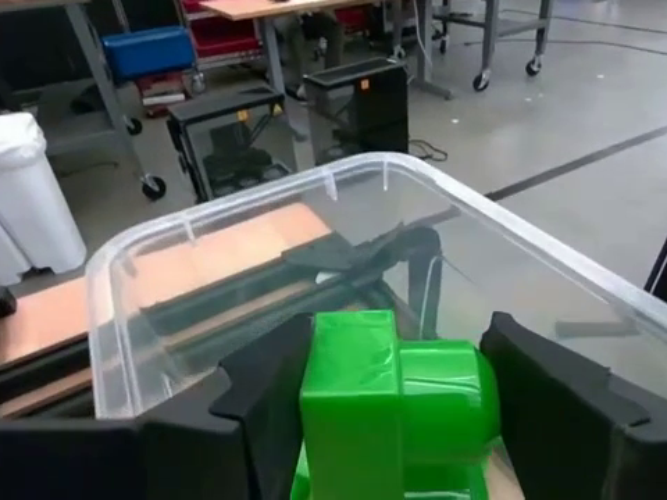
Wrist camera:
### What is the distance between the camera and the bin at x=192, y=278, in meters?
0.273 meters

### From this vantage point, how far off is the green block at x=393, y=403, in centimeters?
8.1 centimeters

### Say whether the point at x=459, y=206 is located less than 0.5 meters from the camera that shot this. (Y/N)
Y

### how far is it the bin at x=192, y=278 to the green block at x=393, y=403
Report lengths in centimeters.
21.4 centimeters

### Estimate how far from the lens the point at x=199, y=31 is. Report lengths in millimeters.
3611 millimeters

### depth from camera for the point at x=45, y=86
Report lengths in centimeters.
282.7 centimeters

